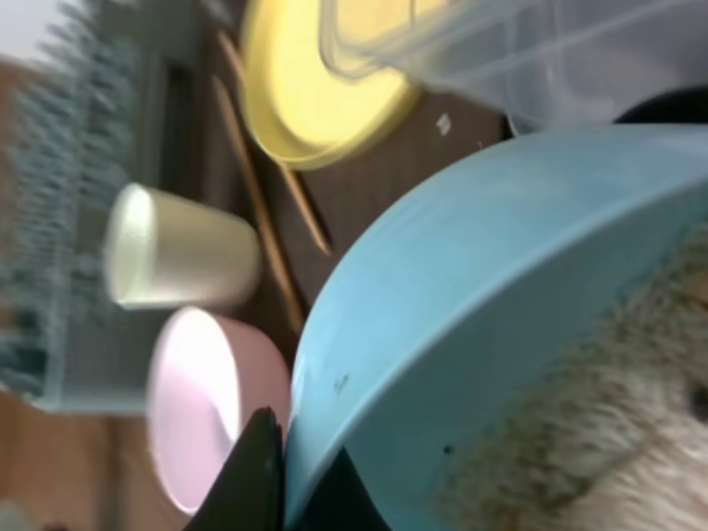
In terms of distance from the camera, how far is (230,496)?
63 mm

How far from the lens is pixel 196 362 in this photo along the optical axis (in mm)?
369

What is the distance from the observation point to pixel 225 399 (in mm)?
374

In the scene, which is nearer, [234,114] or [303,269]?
[303,269]

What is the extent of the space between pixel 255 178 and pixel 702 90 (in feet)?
0.917

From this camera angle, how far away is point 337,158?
30.5 centimetres

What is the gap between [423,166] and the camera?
268 millimetres

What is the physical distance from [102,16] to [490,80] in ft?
1.376

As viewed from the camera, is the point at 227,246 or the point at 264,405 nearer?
the point at 264,405

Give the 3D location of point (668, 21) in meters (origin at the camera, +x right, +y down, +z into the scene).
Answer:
(0.103, -0.081, 0.194)

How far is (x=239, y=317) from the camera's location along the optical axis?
377mm

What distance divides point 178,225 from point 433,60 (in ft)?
0.719

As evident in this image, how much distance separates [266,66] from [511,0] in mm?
277

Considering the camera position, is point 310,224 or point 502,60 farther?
point 310,224

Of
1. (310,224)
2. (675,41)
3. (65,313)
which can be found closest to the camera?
(675,41)

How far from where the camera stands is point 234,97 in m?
0.420

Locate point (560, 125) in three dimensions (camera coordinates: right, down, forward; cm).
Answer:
(7.7, -5.3, 21.7)

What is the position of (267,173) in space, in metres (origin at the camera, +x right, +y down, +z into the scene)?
(-0.060, -0.063, 0.370)

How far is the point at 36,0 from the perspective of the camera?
768 mm

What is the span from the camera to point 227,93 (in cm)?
43.1

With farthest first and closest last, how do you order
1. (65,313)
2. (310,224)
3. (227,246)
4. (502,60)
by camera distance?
(65,313)
(227,246)
(310,224)
(502,60)

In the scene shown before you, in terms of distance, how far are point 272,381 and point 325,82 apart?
0.593ft

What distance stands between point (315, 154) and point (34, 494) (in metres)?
0.755
